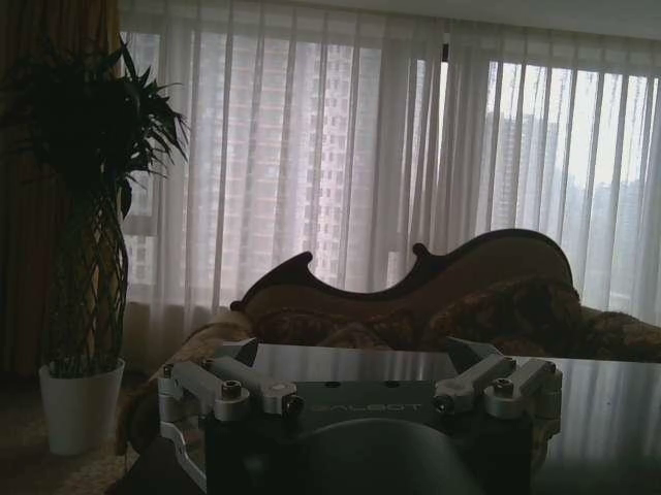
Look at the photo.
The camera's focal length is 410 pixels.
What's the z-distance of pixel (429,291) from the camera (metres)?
1.964
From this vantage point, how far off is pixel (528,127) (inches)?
103.3
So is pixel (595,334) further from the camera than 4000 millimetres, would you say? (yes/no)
no
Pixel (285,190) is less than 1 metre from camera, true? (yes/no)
no
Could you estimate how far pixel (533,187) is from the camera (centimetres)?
264.4
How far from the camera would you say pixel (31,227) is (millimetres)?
2239
